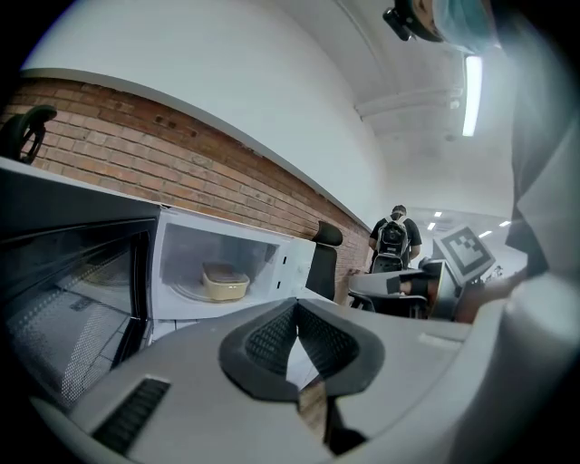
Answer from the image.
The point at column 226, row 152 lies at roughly 63.8 centimeters from the camera.
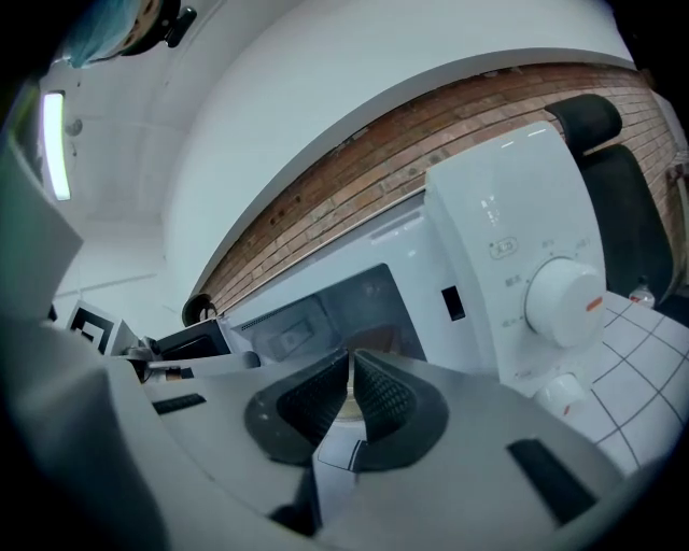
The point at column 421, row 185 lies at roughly 46.6 centimeters from the camera.
